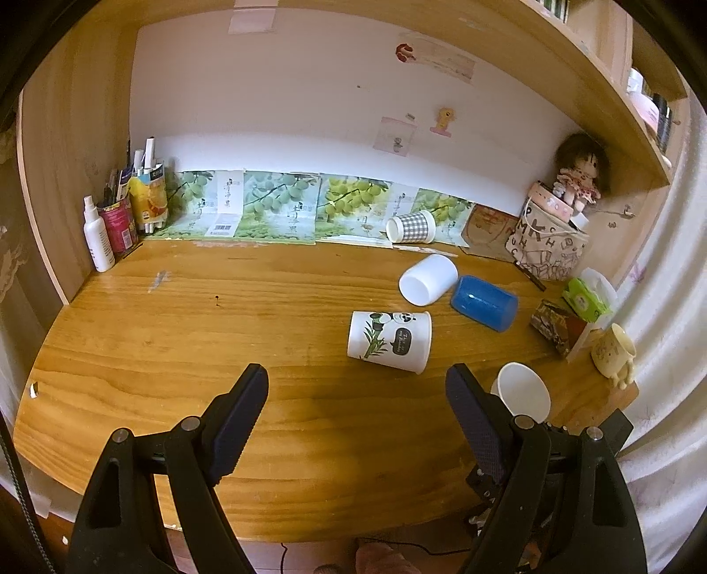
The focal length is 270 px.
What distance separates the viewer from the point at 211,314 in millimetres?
312

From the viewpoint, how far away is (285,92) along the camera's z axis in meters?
0.370

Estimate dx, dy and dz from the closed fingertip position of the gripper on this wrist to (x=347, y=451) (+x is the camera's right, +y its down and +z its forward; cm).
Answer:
(-0.5, 11.1, 9.5)

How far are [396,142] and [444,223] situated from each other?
0.232 m

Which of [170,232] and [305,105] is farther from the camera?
[170,232]

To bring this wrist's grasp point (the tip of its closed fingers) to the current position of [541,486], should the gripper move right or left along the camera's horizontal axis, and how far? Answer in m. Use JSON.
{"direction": "right", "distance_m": 0.048}

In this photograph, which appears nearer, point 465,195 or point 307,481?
point 307,481

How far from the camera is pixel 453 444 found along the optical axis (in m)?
0.244

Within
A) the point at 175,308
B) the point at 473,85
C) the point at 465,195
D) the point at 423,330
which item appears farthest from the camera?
the point at 465,195

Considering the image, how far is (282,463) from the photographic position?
7.99 inches

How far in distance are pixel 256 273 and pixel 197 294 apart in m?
0.094

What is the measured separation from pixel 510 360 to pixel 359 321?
0.250 meters

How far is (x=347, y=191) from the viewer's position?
52.5cm

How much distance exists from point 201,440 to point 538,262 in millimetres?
712

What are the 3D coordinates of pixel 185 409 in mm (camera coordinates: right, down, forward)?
(-167, 113, 214)

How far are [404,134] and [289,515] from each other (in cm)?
59.5

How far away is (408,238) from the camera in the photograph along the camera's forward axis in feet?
1.705

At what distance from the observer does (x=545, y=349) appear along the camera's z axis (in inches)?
15.18

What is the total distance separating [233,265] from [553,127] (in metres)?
0.775

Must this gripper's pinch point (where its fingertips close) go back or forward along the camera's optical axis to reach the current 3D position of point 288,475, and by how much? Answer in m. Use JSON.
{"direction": "forward", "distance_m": 0.065}

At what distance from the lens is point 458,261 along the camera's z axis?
1.776ft

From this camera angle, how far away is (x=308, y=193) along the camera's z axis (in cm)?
51.3

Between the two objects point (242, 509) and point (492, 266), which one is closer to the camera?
point (242, 509)

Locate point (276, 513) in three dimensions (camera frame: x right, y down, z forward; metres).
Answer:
(-0.064, 0.182, 0.166)

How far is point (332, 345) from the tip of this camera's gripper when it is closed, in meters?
0.191

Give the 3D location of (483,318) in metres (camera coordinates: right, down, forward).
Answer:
(0.197, 0.035, 0.379)

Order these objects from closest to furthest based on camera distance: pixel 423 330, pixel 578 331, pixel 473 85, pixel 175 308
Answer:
pixel 423 330 → pixel 175 308 → pixel 578 331 → pixel 473 85
